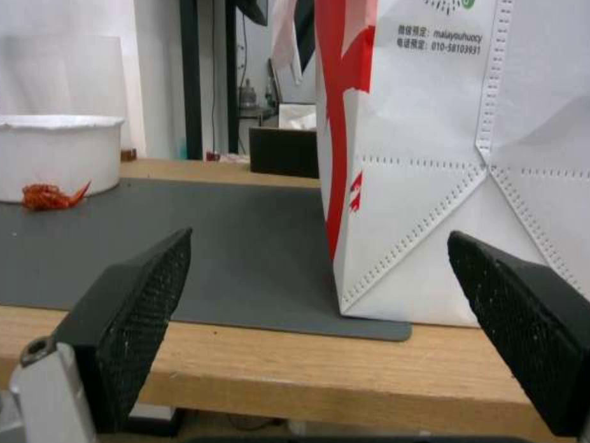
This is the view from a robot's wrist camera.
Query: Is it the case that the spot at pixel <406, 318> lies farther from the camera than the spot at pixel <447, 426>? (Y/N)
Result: Y.
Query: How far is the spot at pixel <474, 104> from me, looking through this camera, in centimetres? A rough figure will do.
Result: 21
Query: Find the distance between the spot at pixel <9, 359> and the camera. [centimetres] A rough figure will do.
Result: 21
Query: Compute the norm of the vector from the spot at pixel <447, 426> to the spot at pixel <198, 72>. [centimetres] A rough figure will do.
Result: 96
